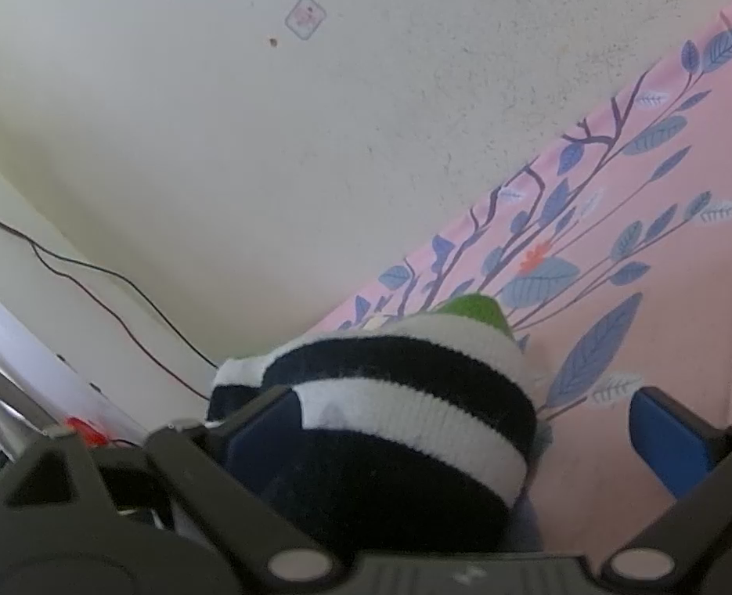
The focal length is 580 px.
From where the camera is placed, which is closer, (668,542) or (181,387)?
(668,542)

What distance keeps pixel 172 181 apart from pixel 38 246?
33.2 centimetres

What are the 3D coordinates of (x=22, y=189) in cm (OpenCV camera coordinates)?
(-54.6, -15.4, 79.1)

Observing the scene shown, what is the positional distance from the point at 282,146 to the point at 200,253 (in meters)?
0.23

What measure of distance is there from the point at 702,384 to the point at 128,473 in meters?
0.16

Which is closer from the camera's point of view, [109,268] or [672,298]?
[672,298]

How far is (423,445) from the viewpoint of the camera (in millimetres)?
167

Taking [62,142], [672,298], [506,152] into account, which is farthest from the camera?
[62,142]

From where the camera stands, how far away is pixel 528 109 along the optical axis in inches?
15.64

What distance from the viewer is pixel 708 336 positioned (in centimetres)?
16.5

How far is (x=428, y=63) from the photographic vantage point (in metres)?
0.40

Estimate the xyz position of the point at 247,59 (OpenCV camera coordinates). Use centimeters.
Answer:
(-10.8, -20.0, 46.7)

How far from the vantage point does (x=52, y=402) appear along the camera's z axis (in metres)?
0.93

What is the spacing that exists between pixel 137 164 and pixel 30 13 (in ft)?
0.76

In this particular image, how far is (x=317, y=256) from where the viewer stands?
0.61 metres

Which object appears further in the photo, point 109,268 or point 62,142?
point 109,268

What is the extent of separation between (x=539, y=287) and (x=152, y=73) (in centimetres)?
43.6

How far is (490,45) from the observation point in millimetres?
374

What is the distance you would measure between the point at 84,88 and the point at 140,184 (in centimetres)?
13.4

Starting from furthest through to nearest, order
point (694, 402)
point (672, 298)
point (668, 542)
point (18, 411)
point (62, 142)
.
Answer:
point (18, 411), point (62, 142), point (672, 298), point (694, 402), point (668, 542)

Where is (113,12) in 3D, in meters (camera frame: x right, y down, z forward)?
(-0.261, -0.269, 0.489)

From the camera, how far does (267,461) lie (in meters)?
0.12

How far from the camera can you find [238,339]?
80.2 cm
